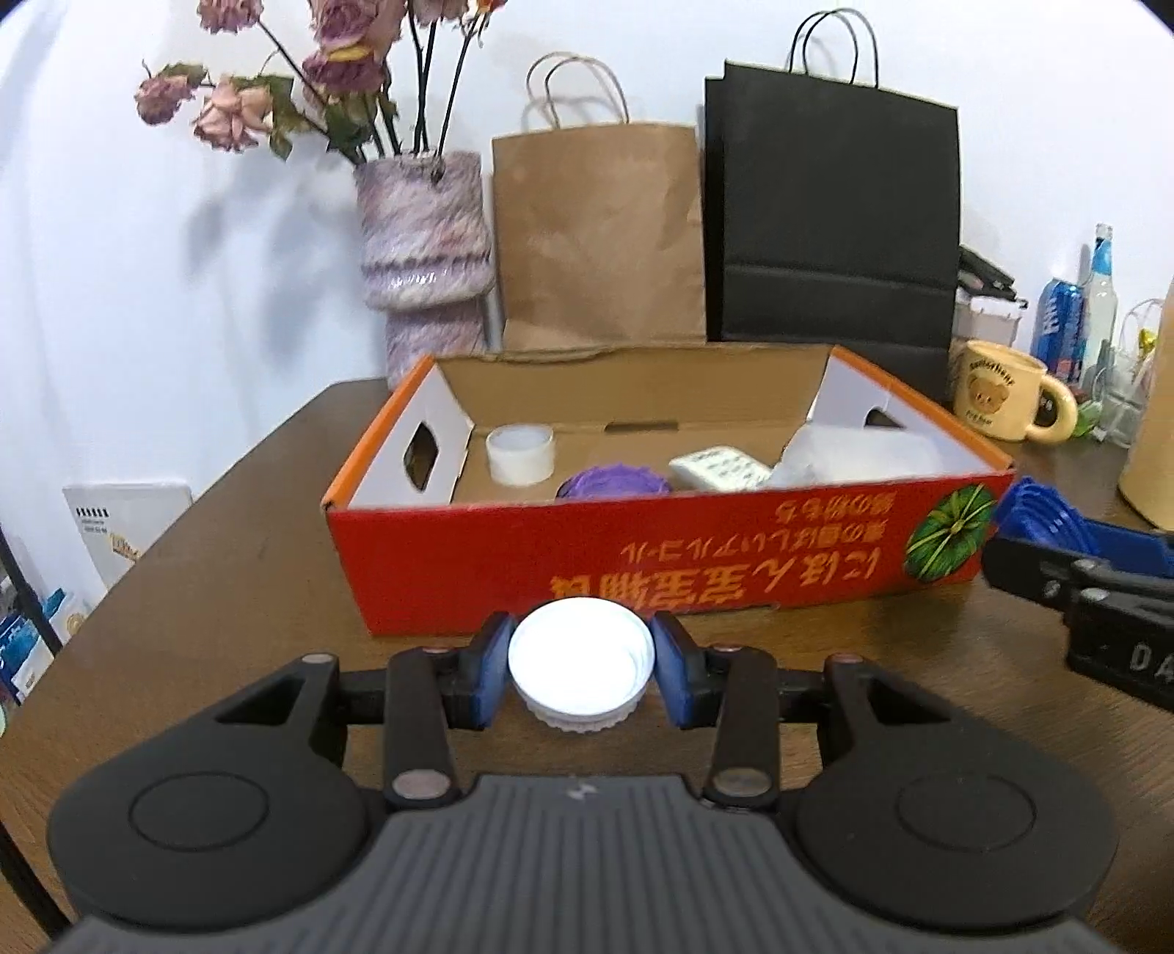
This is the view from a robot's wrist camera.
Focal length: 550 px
Suppose the image is cut down the middle and the two halves trade places. Would the black paper bag at x=833, y=233 then sit in the left-hand half?
=> yes
Say someone nudges the black paper bag at x=833, y=233 straight away from the middle of the picture. Would it slide left or right?
=> right
